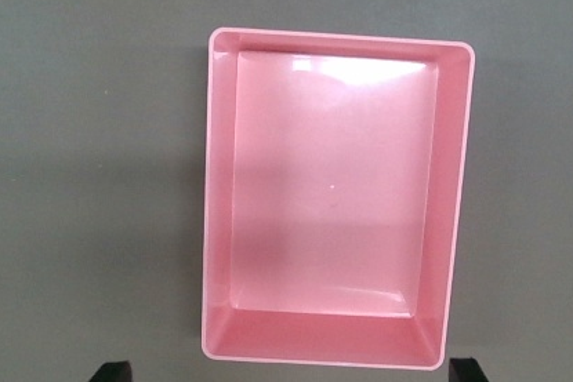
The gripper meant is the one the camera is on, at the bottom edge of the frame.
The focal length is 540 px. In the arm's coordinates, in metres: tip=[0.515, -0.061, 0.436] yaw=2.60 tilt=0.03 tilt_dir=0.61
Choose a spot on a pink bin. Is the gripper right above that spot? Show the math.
Pink bin: at (330, 186)
Where the gripper would land: (318, 170)
Gap right in the picture ≈ 0.014 m
Gap up in the picture ≈ -0.019 m
Picture right, in the arm's axes = (cos(yaw), sin(yaw)) = (cos(2.60), sin(2.60)) = (-0.857, 0.516)
Picture up, in the arm's axes = (-sin(yaw), cos(yaw)) = (-0.516, -0.857)
Move = gap right × picture right + gap up × picture up = 0.014 × (-0.857, 0.516) + (-0.019) × (-0.516, -0.857) = (-0.002, 0.024) m
Goal = tip + move = (0.515, -0.061) + (-0.002, 0.024) = (0.513, -0.037) m
Distance to move = √((-0.002)² + 0.024²) = 0.024 m
Lined up (within 0.02 m)? 0.024 ≥ 0.02, so no
